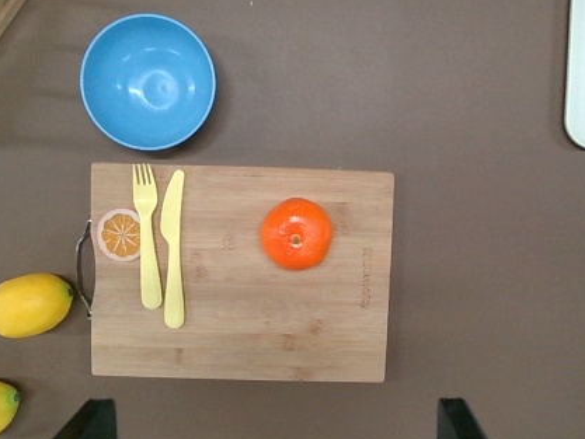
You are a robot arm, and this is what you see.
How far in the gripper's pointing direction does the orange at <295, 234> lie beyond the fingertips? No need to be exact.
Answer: 0.38 m
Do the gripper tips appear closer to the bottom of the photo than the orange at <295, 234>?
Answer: yes
